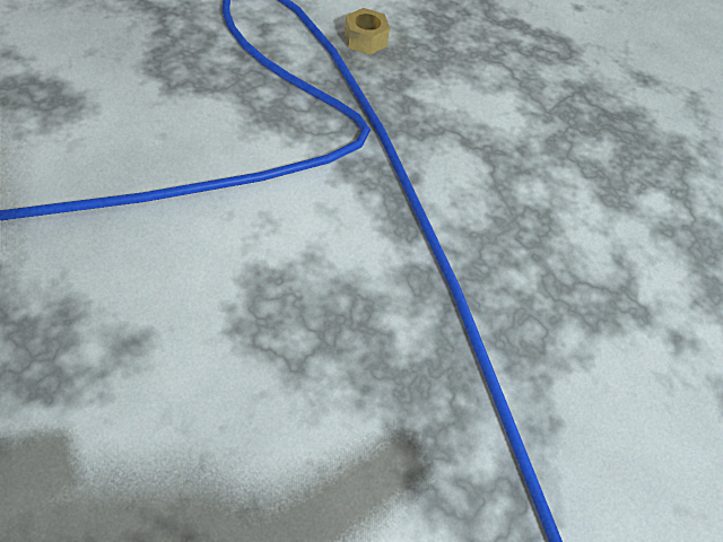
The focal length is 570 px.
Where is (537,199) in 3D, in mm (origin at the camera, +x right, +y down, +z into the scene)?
(72, -30, 237)

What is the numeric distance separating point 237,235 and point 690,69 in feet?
0.812

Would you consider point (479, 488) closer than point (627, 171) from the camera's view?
Yes

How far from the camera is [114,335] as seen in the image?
7.36 inches

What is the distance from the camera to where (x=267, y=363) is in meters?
0.187

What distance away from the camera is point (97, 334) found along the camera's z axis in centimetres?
18.7

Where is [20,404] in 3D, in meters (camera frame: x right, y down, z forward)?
(-0.102, 0.040, 0.172)

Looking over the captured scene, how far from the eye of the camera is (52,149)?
0.225 meters

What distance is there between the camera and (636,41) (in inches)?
11.96

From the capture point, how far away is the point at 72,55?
0.255 m

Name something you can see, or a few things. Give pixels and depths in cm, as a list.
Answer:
- nut (364,37): 26.9 cm

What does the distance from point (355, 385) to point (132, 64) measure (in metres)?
0.177

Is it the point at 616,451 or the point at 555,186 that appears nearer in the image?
the point at 616,451

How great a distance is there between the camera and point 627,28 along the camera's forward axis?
30.9cm

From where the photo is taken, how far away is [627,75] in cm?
28.7

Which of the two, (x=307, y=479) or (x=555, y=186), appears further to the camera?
(x=555, y=186)

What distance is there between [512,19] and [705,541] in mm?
251
